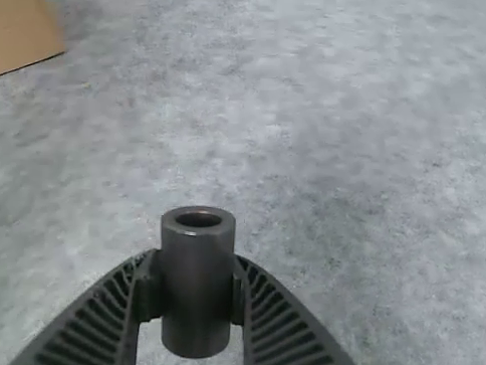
how wide the sleeve is (inches)? Use a full sentence.
To fit around the sleeve, the fingers should spread 0.7in.
How long does the sleeve measure from end to end (inches)? Use a full sentence.
The longest visible dimension of the sleeve is 1.7in.
what depth is the sleeve at
(Unit: inches) Use a full sentence.
Measured from the camera, the sleeve is 4.6in away.
